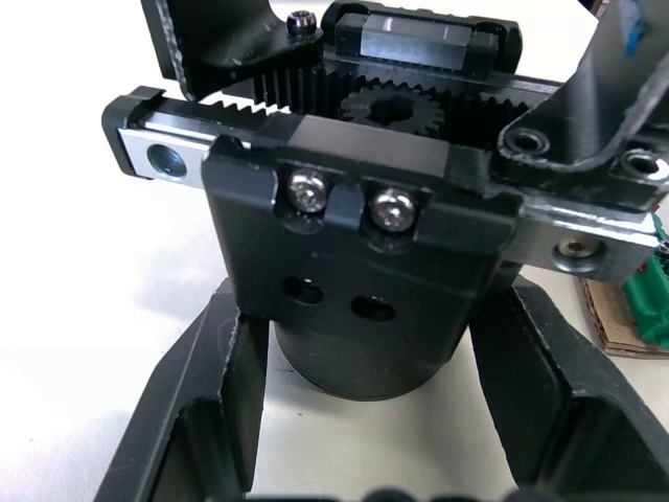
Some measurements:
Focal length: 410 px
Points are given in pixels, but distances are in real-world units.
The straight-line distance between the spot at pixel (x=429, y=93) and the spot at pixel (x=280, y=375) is 67 mm.
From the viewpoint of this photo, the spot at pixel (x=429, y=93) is 70 mm away.
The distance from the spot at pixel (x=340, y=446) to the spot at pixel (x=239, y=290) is 43 mm.
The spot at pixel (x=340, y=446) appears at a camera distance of 86 mm.
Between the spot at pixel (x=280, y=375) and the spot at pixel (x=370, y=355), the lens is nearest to the spot at pixel (x=370, y=355).
